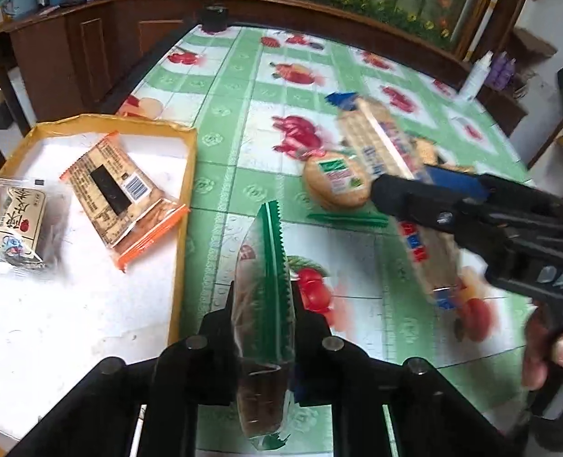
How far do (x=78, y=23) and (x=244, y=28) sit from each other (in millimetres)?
970

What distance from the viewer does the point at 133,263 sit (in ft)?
0.627

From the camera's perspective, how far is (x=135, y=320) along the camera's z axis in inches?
6.66

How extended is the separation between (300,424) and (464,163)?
1.475ft

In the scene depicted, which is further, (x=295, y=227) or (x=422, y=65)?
(x=422, y=65)

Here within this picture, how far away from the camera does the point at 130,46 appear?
100.5cm

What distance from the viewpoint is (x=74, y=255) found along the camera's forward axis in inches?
7.00

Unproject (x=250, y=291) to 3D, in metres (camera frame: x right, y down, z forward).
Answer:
(-0.010, 0.021, 0.092)

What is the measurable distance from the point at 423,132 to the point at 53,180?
20.45 inches

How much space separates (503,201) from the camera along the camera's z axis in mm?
128

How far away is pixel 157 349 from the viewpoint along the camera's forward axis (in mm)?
163

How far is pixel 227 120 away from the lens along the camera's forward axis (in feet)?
1.030

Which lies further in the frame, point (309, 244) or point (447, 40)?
point (447, 40)

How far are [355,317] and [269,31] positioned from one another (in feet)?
2.040

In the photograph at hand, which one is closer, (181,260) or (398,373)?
(398,373)

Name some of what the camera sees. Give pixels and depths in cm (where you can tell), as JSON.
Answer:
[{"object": "small dark snack packet", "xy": [19, 225]}, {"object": "round cracker pack", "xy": [336, 184], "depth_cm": 26.6}, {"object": "yellow-rimmed box", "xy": [110, 123], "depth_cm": 21.2}, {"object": "orange-edged cracker pack", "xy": [124, 193], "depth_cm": 18.0}]

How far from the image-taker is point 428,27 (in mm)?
1005

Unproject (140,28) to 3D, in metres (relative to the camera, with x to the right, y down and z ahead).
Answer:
(-0.645, -0.938, 0.942)
